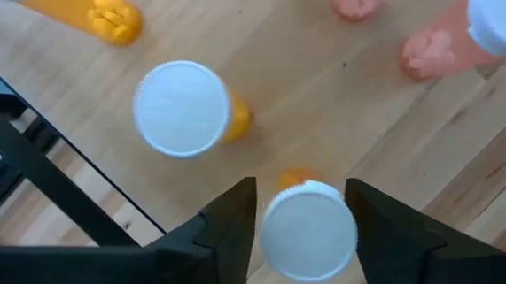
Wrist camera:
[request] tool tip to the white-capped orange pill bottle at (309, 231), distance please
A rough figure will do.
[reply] 3 cm.
